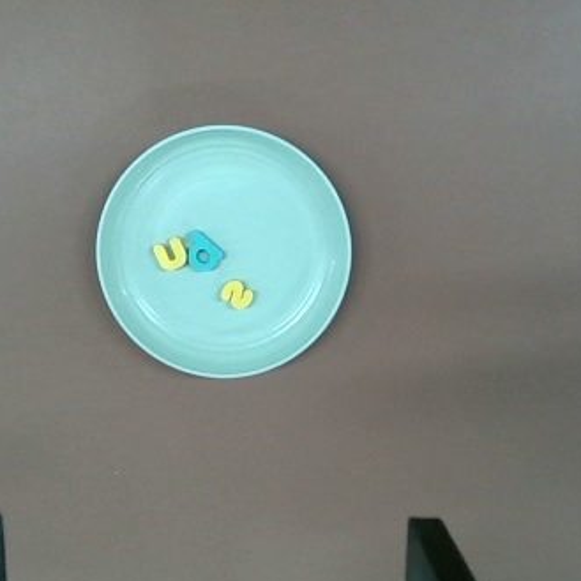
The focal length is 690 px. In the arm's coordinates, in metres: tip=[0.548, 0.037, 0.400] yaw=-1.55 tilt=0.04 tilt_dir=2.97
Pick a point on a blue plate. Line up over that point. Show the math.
Blue plate: pixel (226, 182)
Spot straight below the gripper: (242, 284)
Gap right in the image: about -0.011 m
Gap up in the image: about 0.081 m
Image right, in the arm's axes = (cos(yaw), sin(yaw)) = (cos(-1.55), sin(-1.55)) = (0.021, -1.000)
Image up, in the arm's axes = (-sin(yaw), cos(yaw)) = (1.000, 0.021)
Move = gap right * image right + gap up * image up = -0.011 * (0.021, -1.000) + 0.081 * (1.000, 0.021) = (0.081, 0.013) m
Goal = tip + move = (0.548, 0.037) + (0.081, 0.013) = (0.629, 0.050) m
Distance to move = sqrt(0.081^2 + 0.013^2) = 0.082 m
Lined up to begin with (within 0.02 m)? 0.082 >= 0.02, so no
